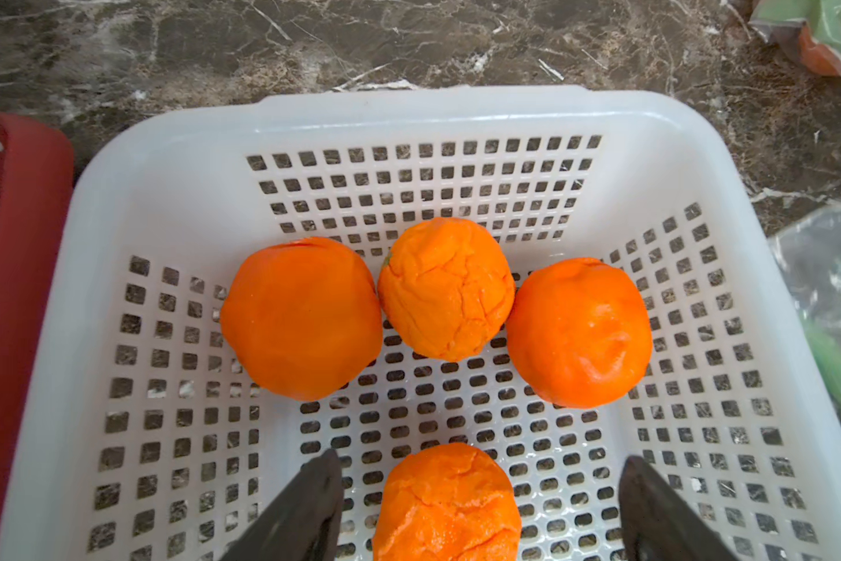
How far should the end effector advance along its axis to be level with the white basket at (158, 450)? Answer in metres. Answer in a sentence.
The remaining forward travel before the fingers are even with the white basket at (158, 450) is 0.036 m.
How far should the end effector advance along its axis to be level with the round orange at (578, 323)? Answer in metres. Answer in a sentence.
The remaining forward travel before the fingers are even with the round orange at (578, 323) is 0.083 m.
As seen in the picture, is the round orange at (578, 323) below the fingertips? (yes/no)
No.
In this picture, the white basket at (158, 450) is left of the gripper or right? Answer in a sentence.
The white basket at (158, 450) is positioned to the gripper's left.
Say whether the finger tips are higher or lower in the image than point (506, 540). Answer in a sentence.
The finger tips are higher in the image.
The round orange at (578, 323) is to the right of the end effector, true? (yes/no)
yes
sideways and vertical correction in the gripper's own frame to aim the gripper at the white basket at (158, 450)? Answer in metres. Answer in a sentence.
The sideways and vertical offset from the gripper's axis to the white basket at (158, 450) is 0.117 m left and 0.037 m down.
